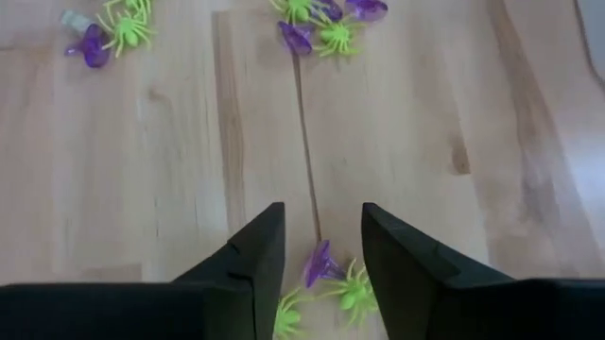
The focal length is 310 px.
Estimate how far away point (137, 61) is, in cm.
16.7
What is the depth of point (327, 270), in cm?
15.1
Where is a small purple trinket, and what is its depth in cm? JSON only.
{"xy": [322, 268], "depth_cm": 15.1}
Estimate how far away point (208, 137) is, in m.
0.161
